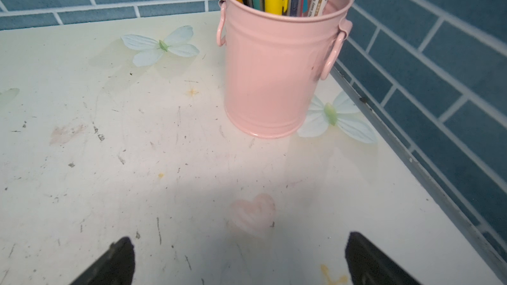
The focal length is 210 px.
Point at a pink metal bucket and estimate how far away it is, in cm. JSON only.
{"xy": [283, 51], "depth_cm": 15.0}
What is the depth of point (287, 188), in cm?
19.1
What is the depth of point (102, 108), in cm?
24.0
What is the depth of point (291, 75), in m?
0.16
